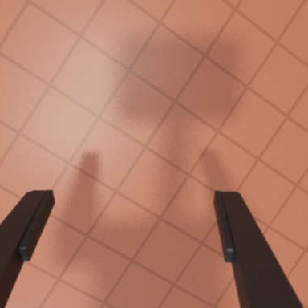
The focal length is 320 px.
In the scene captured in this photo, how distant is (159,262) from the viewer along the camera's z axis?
0.190m

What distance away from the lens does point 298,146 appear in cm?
19.0

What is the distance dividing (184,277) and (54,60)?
0.475 feet

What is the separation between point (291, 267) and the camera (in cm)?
20.0

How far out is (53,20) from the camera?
16.7 centimetres

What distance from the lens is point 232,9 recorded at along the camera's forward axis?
17.6cm

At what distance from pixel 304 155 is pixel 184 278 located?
0.343 feet

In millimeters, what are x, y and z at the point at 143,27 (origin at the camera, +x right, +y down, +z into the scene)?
(-5, -68, 172)

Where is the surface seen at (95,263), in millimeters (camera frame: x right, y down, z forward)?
(-34, 63, 186)

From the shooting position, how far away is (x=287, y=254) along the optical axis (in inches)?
7.83

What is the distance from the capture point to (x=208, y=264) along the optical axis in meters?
0.194

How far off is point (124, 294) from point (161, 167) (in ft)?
0.259

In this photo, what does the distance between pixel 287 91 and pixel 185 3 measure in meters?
0.077

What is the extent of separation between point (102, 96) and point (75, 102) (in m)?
0.015

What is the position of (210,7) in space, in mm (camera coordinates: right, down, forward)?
(31, -80, 174)

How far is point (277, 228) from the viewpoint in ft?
0.642

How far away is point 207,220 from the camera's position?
0.624 ft
